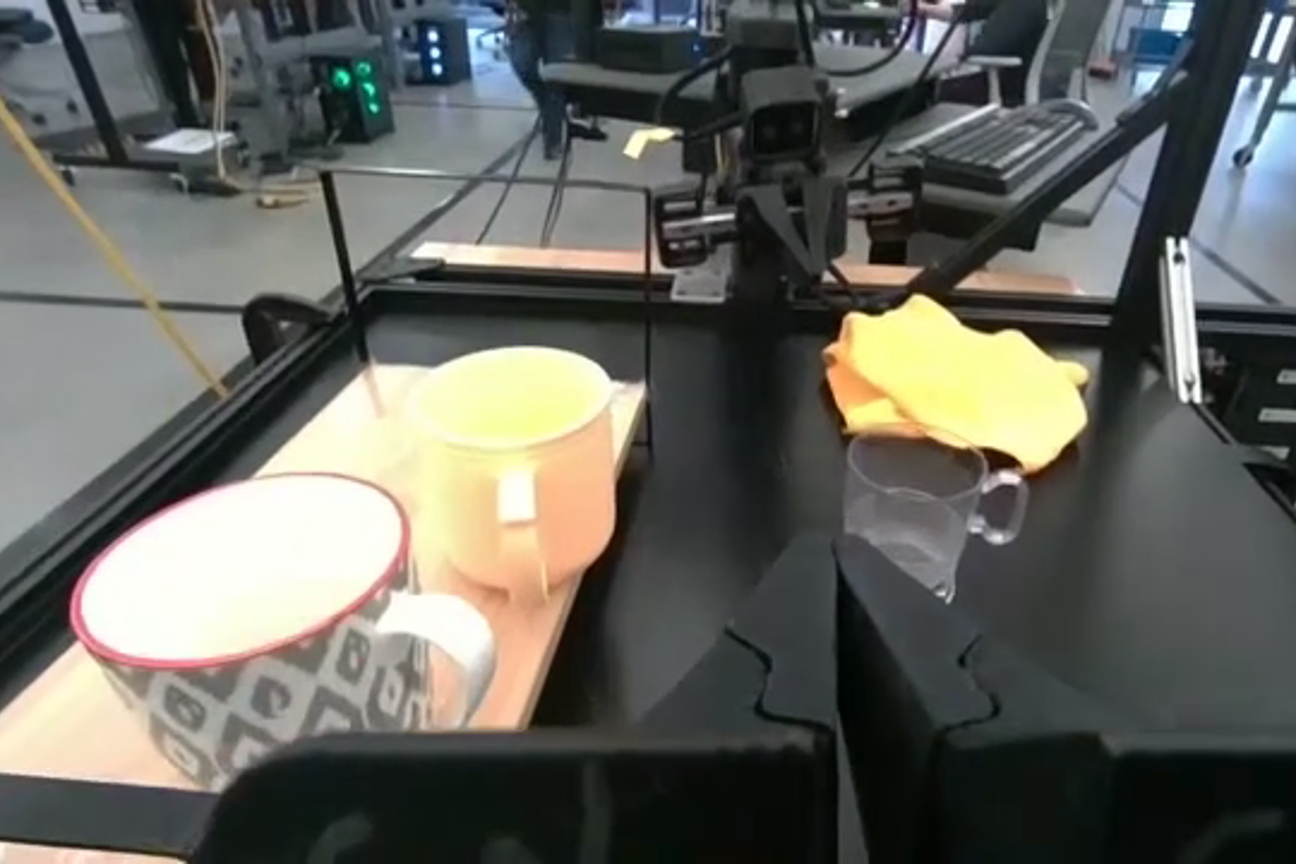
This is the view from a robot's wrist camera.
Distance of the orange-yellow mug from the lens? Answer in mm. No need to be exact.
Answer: 357
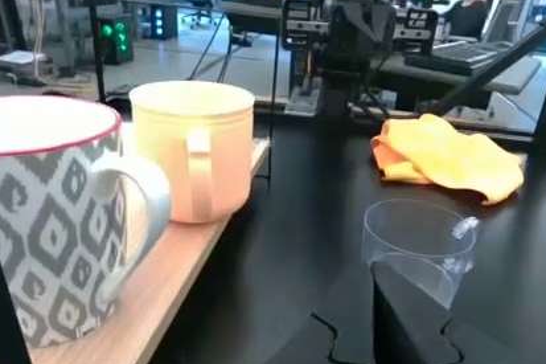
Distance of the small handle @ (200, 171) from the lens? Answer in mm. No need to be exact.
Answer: 288
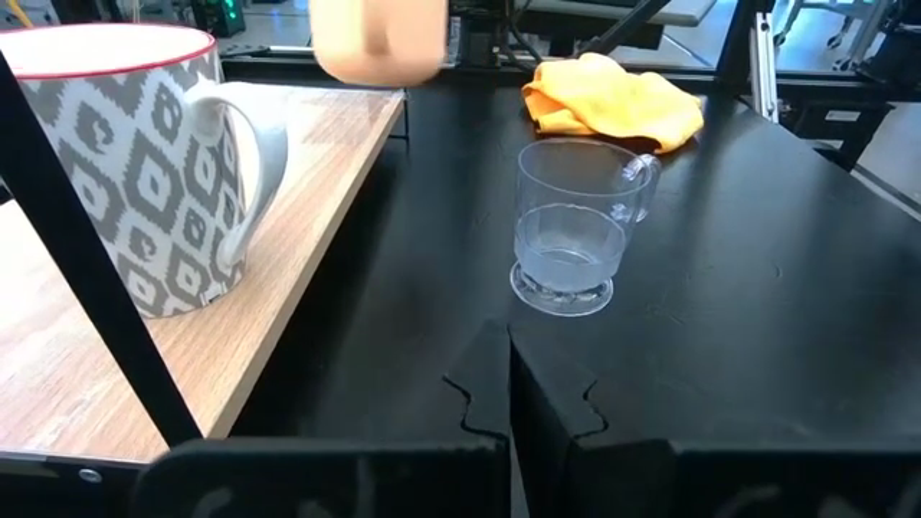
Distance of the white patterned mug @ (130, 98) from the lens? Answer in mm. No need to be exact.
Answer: 148
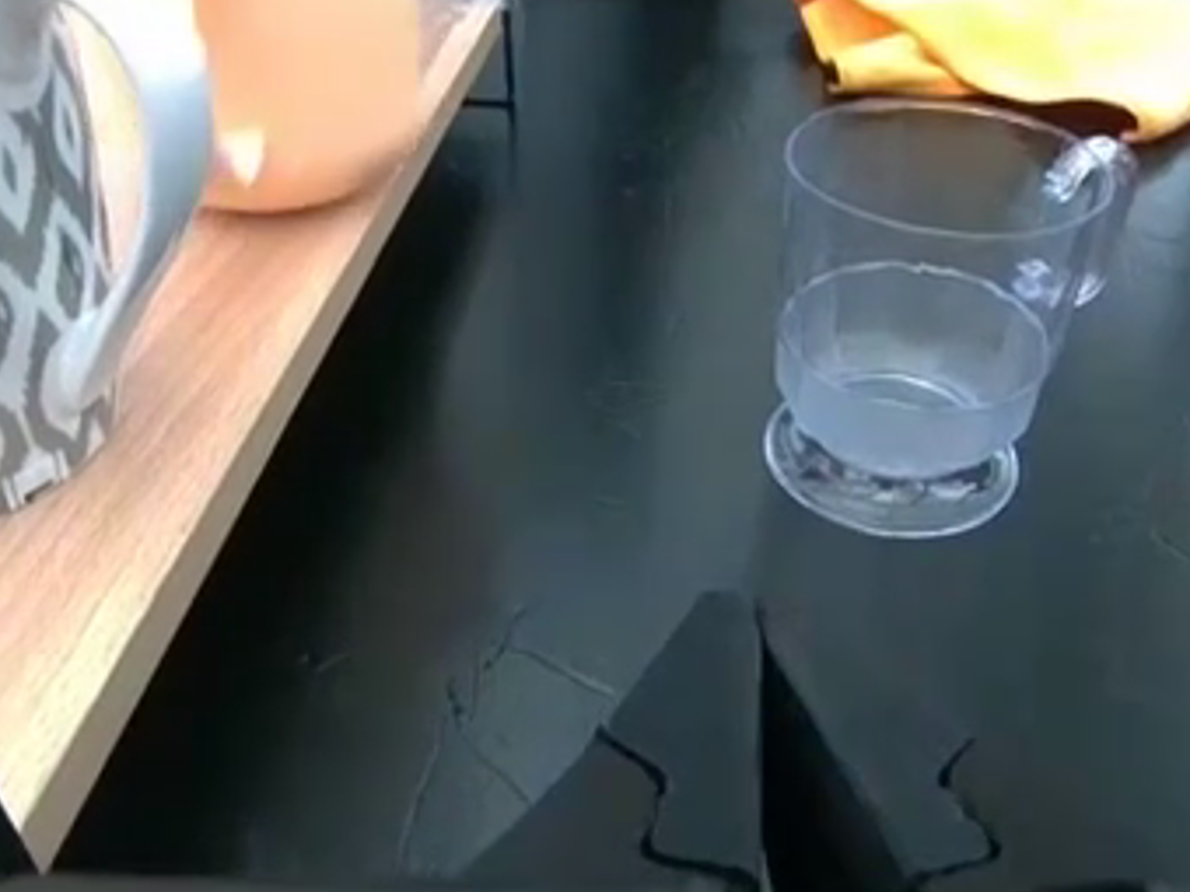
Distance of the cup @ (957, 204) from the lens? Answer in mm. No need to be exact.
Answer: 275
